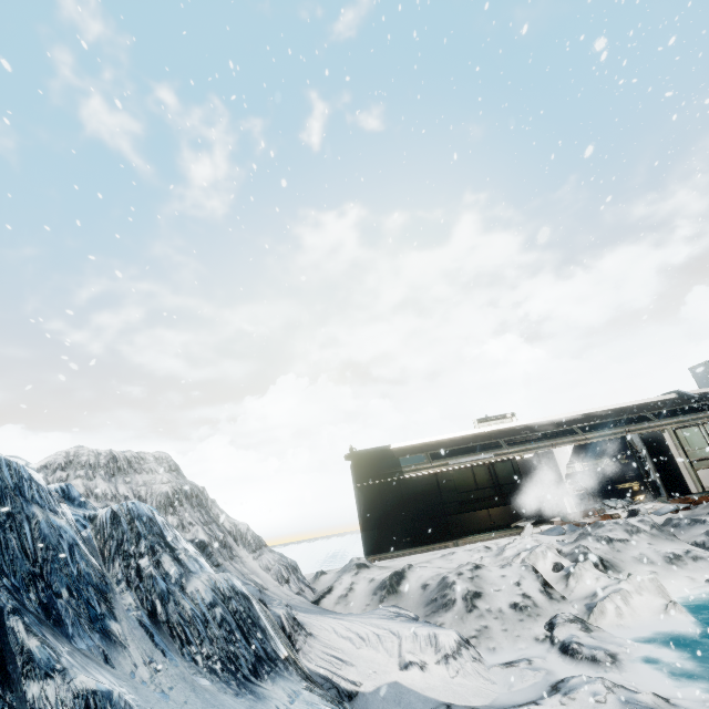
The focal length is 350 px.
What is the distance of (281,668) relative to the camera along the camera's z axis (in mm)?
4773

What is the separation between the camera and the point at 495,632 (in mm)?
7605

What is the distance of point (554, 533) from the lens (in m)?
13.0

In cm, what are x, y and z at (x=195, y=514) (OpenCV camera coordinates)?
(-435, 438, 970)

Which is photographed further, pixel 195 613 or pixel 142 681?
pixel 195 613

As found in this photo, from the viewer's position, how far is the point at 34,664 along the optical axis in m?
3.41

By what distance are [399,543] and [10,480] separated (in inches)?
507

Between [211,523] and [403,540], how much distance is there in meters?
8.19

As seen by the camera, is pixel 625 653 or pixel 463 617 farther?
pixel 463 617

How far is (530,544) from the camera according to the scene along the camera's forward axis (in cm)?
1103

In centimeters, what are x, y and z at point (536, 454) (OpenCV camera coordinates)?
(810, 445, 1575)

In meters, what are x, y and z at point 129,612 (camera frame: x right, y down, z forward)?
(-3.04, 3.47, 4.77)

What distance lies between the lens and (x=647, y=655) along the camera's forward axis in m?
6.24

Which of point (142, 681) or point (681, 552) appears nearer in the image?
point (142, 681)

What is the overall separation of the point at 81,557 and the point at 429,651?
6.13 m

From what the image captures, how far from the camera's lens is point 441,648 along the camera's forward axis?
657cm

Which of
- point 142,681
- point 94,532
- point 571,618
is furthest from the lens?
point 571,618

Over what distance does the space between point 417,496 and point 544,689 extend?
963cm

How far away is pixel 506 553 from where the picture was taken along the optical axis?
10.9m

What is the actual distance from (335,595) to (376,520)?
493 centimetres

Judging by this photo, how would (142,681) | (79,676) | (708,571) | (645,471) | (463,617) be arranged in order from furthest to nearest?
(645,471) → (708,571) → (463,617) → (142,681) → (79,676)

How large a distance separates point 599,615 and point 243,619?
7350mm

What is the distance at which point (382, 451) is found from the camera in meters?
18.6
